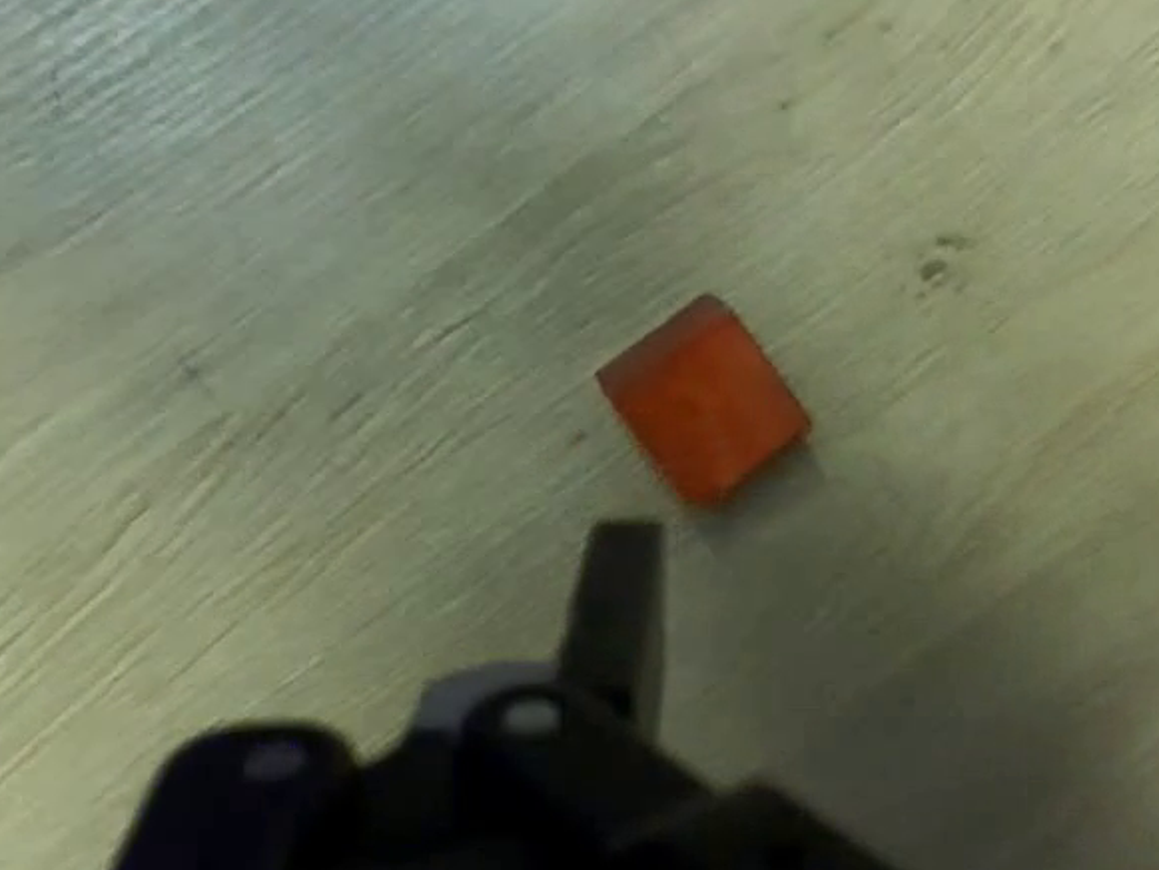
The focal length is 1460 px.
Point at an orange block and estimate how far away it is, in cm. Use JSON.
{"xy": [701, 398], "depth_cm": 39.8}
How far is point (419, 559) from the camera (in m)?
0.40
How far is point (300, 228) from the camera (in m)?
0.38
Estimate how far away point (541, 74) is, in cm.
38.7
